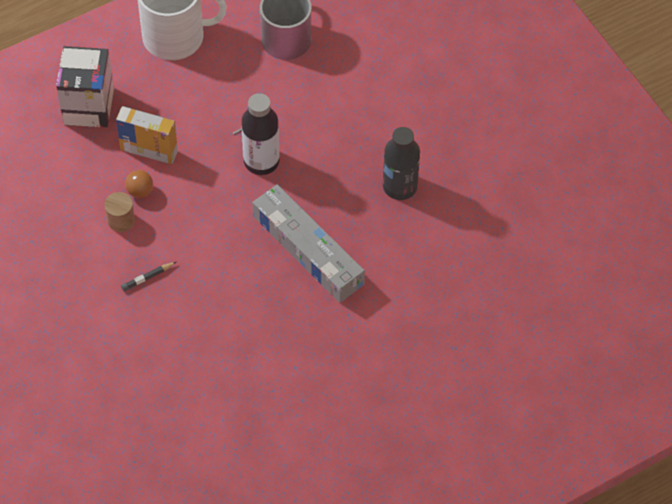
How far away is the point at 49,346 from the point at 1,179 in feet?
0.93

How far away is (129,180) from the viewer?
9.708ft

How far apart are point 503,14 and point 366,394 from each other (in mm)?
672

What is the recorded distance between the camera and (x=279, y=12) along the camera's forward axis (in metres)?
3.13

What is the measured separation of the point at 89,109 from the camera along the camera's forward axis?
9.878 ft

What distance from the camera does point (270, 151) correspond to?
9.720 ft

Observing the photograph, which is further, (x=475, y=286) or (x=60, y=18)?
(x=60, y=18)

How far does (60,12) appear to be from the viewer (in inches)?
158.88

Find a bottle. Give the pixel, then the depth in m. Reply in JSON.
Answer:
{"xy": [260, 136], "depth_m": 2.922}

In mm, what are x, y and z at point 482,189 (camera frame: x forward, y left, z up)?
(2997, -209, 89)

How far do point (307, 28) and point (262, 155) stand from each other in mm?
229

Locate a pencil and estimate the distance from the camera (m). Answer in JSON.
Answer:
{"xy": [145, 276], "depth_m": 2.908}

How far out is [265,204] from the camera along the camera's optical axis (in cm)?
293.5

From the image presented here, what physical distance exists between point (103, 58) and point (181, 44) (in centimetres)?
13.9

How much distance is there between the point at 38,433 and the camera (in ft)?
9.17

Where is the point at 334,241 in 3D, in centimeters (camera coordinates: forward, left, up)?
(290.5, 0.2, 1.4)

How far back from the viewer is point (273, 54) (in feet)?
10.20

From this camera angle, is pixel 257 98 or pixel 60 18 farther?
pixel 60 18

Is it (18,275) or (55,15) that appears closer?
(18,275)
